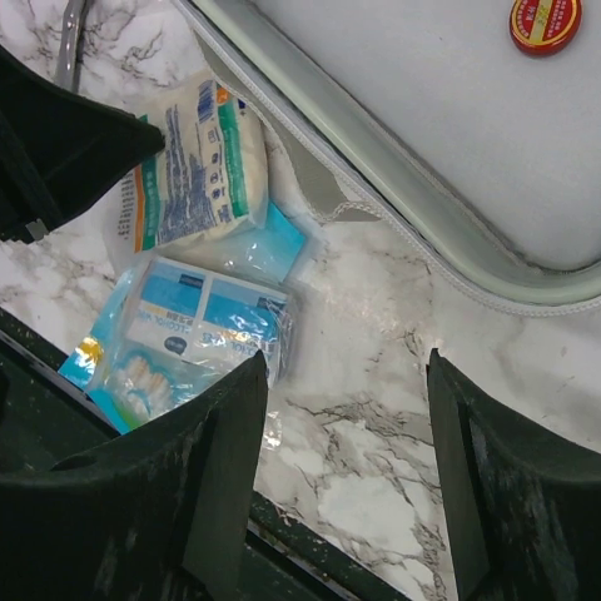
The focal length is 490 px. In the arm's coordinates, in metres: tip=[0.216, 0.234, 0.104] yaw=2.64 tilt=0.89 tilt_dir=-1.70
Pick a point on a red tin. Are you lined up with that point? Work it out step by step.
Red tin: at (545, 23)
Spot straight below the gripper: (430, 333)
Gap right in the image ≈ 0.051 m
Gap up in the image ≈ 0.121 m
Image right, in the arm's axes = (cos(yaw), sin(yaw)) = (cos(2.64), sin(2.64)) = (-0.877, 0.481)
Image up, in the arm's axes = (-sin(yaw), cos(yaw)) = (-0.481, -0.877)
Move = gap right · image right + gap up · image up = 0.051 · (-0.877, 0.481) + 0.121 · (-0.481, -0.877) = (-0.103, -0.082) m
Goal = tip + move = (0.216, 0.234) + (-0.103, -0.082) = (0.113, 0.152) m
Length of the move = √((-0.103)² + (-0.082)²) = 0.132 m
Lined up (within 0.02 m)? 0.132 ≥ 0.02, so no
